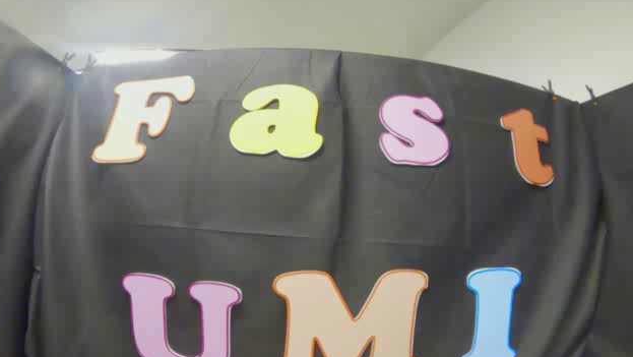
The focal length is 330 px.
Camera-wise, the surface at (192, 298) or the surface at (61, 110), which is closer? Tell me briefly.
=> The surface at (192, 298).
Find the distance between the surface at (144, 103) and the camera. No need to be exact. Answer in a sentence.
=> It's about 86 centimetres away.
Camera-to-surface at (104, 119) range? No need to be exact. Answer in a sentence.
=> That's 84 centimetres.
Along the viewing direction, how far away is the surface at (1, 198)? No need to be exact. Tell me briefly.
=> Looks like 61 centimetres.
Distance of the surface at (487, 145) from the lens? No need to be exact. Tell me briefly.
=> Maybe 83 centimetres.
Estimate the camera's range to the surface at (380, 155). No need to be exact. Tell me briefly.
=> 81 centimetres, roughly.
